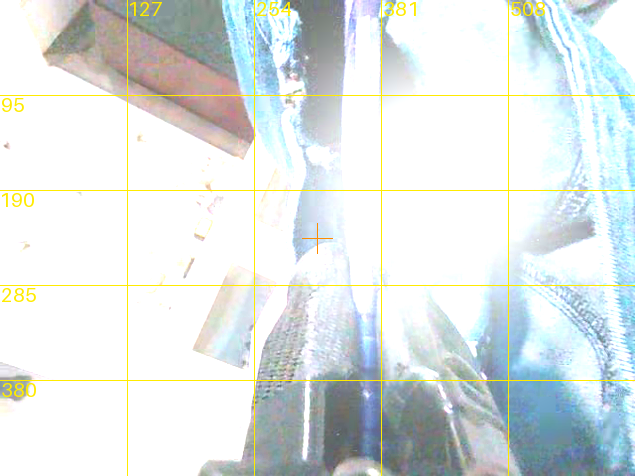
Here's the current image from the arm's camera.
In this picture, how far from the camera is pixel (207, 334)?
37.9 inches
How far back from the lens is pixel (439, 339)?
2.6 inches
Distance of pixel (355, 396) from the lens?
2.5 inches
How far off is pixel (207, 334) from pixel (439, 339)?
38.1 inches
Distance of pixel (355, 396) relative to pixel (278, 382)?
0.5 inches
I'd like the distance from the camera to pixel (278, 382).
2.4 inches
